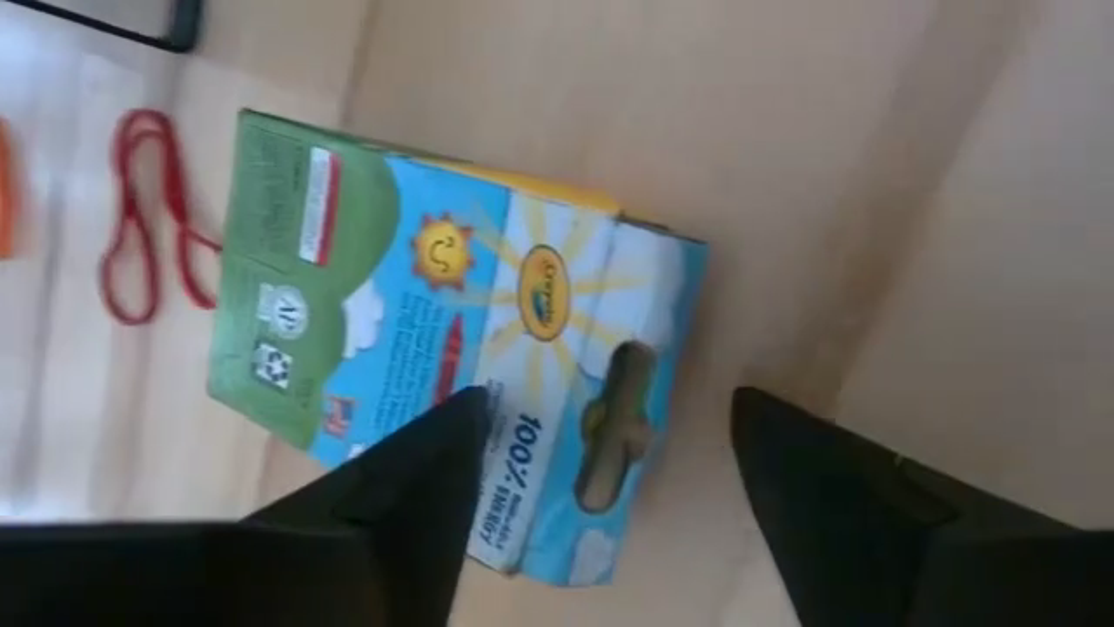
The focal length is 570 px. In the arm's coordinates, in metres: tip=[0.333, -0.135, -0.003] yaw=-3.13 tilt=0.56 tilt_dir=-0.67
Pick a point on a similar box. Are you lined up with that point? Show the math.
Similar box: pixel (430, 276)
Going straight down, the gripper lands at: (613, 417)
Gap right in the picture ≈ -0.030 m
Gap up in the picture ≈ 0.027 m
Picture right, in the arm's axes = (cos(yaw), sin(yaw)) = (cos(-3.13), sin(-3.13)) = (-1.000, -0.012)
Picture up, in the arm's axes = (-sin(yaw), cos(yaw)) = (0.012, -1.000)
Move = gap right × picture right + gap up × picture up = -0.030 × (-1.000, -0.012) + 0.027 × (0.012, -1.000) = (0.030, -0.027) m
Target = tip + move = (0.333, -0.135) + (0.030, -0.027) = (0.363, -0.162) m
Distance to move = √(0.030² + (-0.027)²) = 0.040 m
Lined up (within 0.02 m)? 0.040 ≥ 0.02, so no
